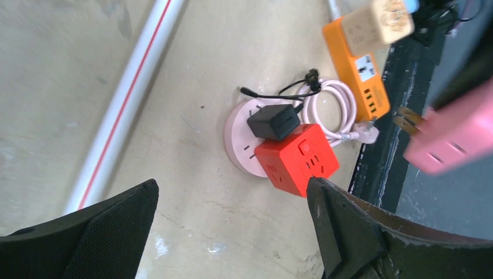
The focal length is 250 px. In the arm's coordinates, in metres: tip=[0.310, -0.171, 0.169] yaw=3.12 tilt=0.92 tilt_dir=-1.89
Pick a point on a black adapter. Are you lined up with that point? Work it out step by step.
Black adapter: at (274, 121)
Where the gripper would land, going straight down: (193, 163)
Offset right in the image ~ 0.067 m
Offset up in the image ~ 0.046 m
Image right, in the arm's axes = (cos(yaw), sin(yaw)) = (cos(3.12), sin(3.12)) = (-1.000, 0.022)
Image up, in the arm's axes = (-sin(yaw), cos(yaw)) = (-0.022, -1.000)
Move = offset right * image right + offset up * image up = 0.067 * (-1.000, 0.022) + 0.046 * (-0.022, -1.000) = (-0.068, -0.045) m
Target = tip + move = (0.310, -0.171) + (-0.068, -0.045) = (0.242, -0.216) m
Distance to move = sqrt((-0.068)**2 + (-0.045)**2) = 0.082 m
Lined up (within 0.02 m)? 0.082 >= 0.02, so no
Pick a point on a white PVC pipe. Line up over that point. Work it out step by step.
White PVC pipe: at (100, 163)
Where the gripper would land, going straight down: (193, 163)
Offset right in the image ~ -0.094 m
Offset up in the image ~ 0.005 m
Image right, in the arm's axes = (cos(yaw), sin(yaw)) = (cos(3.12), sin(3.12)) = (-1.000, 0.022)
Image up, in the arm's axes = (-sin(yaw), cos(yaw)) = (-0.022, -1.000)
Move = offset right * image right + offset up * image up = -0.094 * (-1.000, 0.022) + 0.005 * (-0.022, -1.000) = (0.094, -0.007) m
Target = tip + move = (0.310, -0.171) + (0.094, -0.007) = (0.404, -0.178) m
Distance to move = sqrt(0.094**2 + (-0.007)**2) = 0.094 m
Already lined up (within 0.02 m)? 0.094 >= 0.02, so no
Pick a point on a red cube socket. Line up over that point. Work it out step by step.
Red cube socket: at (298, 158)
Where the gripper would land, going straight down: (193, 163)
Offset right in the image ~ 0.091 m
Offset up in the image ~ 0.010 m
Image right, in the arm's axes = (cos(yaw), sin(yaw)) = (cos(3.12), sin(3.12)) = (-1.000, 0.022)
Image up, in the arm's axes = (-sin(yaw), cos(yaw)) = (-0.022, -1.000)
Move = offset right * image right + offset up * image up = 0.091 * (-1.000, 0.022) + 0.010 * (-0.022, -1.000) = (-0.091, -0.008) m
Target = tip + move = (0.310, -0.171) + (-0.091, -0.008) = (0.219, -0.179) m
Distance to move = sqrt((-0.091)**2 + (-0.008)**2) = 0.091 m
Already lined up (within 0.02 m)? 0.091 >= 0.02, so no
